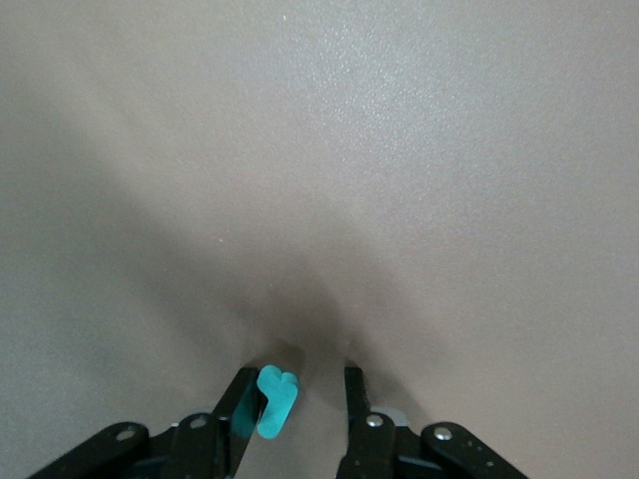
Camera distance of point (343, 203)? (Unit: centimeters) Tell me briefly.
Estimated at 14.6 centimetres.
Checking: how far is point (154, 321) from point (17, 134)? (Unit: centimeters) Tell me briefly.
Best guess: 8.6 centimetres.
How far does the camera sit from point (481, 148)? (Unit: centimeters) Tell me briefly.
Somewhere near 14.3 centimetres.
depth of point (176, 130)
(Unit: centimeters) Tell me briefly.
14.2 centimetres or so.
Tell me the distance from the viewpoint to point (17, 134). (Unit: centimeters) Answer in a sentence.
I'd say 14.2 centimetres.
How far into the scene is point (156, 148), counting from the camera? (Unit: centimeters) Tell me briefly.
Maybe 14.3 centimetres.
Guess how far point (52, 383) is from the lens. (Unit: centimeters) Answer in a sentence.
I'd estimate 15.6 centimetres.
